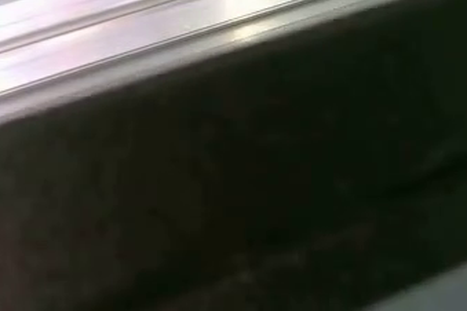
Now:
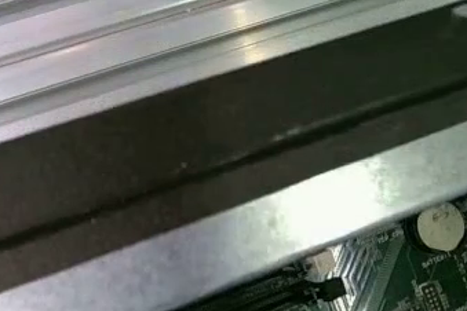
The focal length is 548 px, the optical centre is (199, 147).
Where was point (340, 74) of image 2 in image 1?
on the gripper
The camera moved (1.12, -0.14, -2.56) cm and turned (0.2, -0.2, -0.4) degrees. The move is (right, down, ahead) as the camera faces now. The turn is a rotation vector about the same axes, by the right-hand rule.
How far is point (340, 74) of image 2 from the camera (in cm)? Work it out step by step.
Same point in image 1: it moves with the camera, so can't triangulate
Depth ~ 5.2 cm
